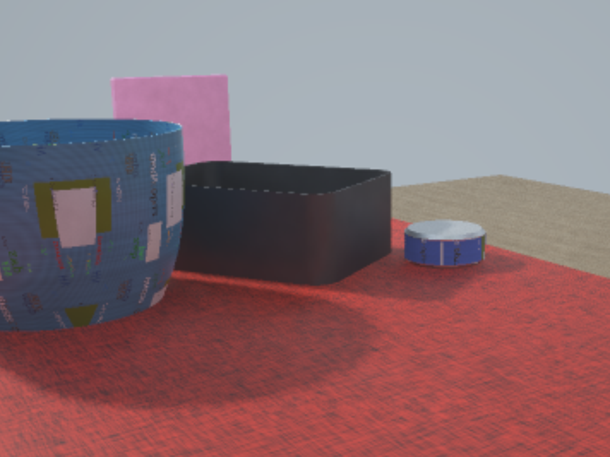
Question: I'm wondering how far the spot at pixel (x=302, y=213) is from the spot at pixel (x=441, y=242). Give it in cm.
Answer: 14.9

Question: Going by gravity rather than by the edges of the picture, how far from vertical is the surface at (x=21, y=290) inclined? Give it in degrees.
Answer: 17

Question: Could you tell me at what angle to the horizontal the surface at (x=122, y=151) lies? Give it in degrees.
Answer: 90

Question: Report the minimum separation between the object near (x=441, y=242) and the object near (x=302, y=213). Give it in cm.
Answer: 2.1

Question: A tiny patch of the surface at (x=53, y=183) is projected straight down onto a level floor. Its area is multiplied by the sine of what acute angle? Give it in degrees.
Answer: 2

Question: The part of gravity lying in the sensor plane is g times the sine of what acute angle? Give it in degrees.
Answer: 78

